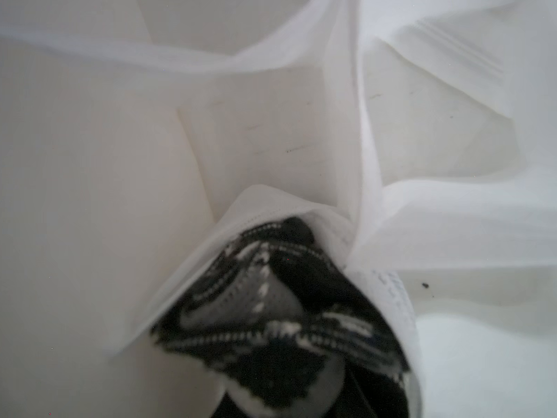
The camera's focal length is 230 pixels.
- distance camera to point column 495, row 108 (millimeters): 86
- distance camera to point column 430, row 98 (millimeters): 90
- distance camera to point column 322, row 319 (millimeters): 57
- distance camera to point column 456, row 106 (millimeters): 89
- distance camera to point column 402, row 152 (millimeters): 98
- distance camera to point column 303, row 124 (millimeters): 105
